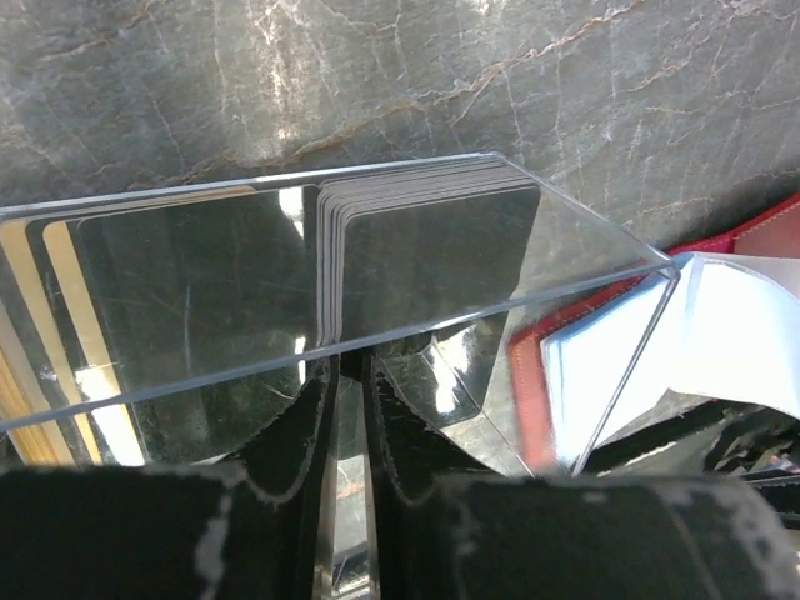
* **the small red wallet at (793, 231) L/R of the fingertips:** Right
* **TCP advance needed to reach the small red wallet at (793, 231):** 3.4 in
